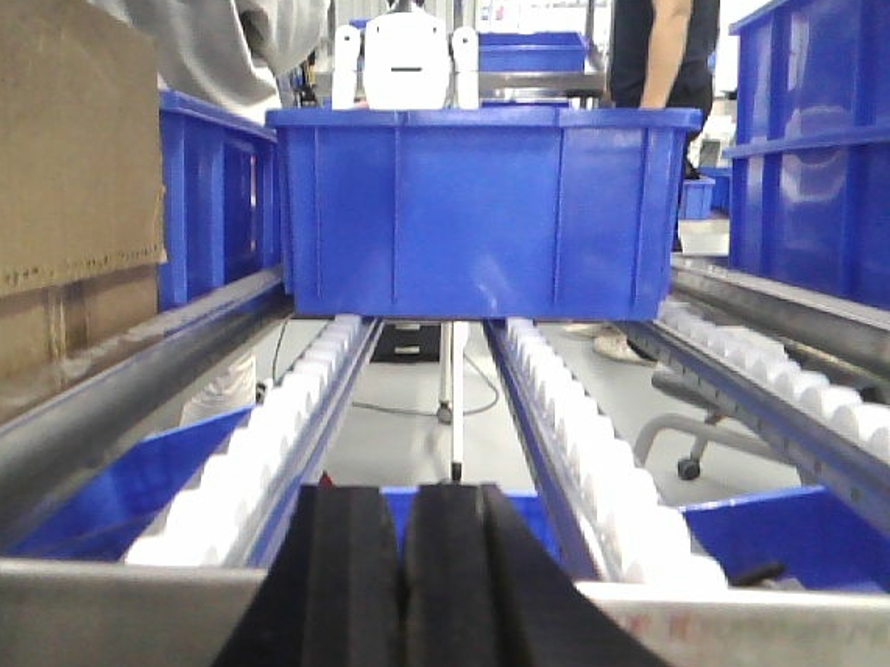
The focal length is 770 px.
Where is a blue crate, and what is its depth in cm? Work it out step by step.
Location: (491, 212)
Edge pixels: (281, 208), (677, 214)
Span in pixels = √((677 - 281)² + (214 - 208)²) = 396 px
Real span ≈ 34.2 cm
Distance from the camera = focal length · real span / span in pixels = 770 · 34.2 / 396 = 66.5 cm
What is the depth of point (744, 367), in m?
0.53
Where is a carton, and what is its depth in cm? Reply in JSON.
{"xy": [19, 148], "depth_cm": 35.9}
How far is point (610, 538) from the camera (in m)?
0.28
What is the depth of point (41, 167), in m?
0.37
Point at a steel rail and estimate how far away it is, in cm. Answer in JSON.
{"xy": [47, 631], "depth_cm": 17.4}
